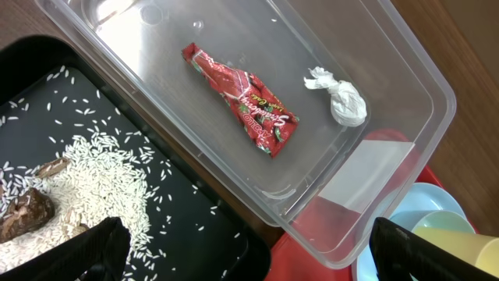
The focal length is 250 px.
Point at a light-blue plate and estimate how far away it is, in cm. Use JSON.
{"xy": [426, 198], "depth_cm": 32.7}
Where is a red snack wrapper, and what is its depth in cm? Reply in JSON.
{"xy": [269, 122], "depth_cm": 26.0}
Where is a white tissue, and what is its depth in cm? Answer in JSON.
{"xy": [348, 112], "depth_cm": 27.3}
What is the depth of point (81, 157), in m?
0.222
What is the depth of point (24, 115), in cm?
21.2
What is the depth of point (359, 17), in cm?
22.7
